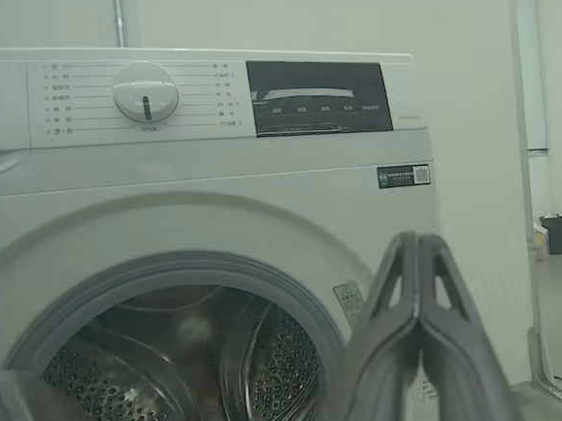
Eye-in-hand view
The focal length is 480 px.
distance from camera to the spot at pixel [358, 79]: 43.8 centimetres
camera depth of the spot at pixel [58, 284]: 44.4 centimetres
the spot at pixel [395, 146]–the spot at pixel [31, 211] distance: 30.2 centimetres
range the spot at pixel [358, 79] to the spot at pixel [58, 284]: 30.9 centimetres
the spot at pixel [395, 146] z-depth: 44.5 centimetres
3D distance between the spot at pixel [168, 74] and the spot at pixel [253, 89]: 6.7 centimetres
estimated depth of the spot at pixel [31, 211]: 41.7 centimetres
